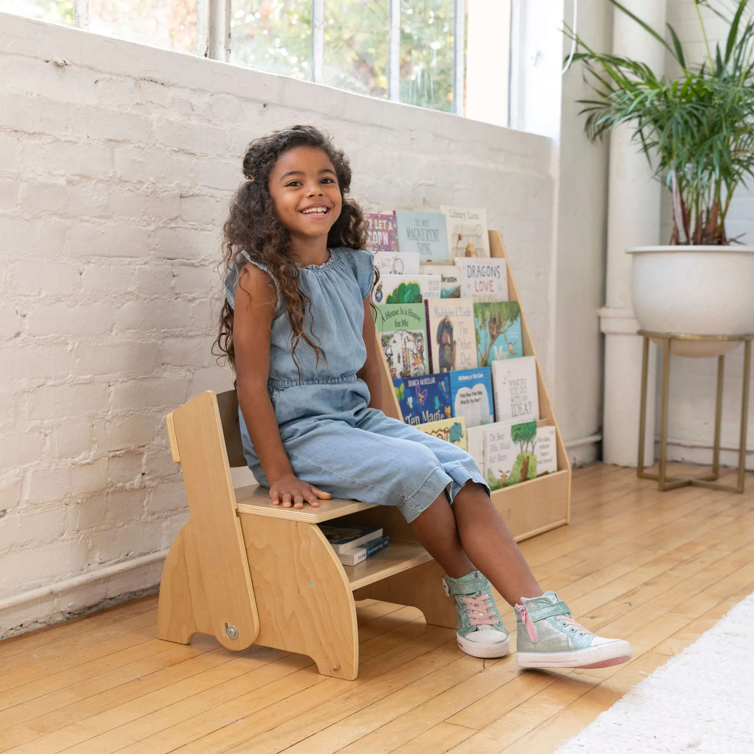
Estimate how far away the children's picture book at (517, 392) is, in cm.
286.9
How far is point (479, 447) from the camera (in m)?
2.623
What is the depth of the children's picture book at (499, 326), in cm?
288.1
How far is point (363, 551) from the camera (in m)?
1.853
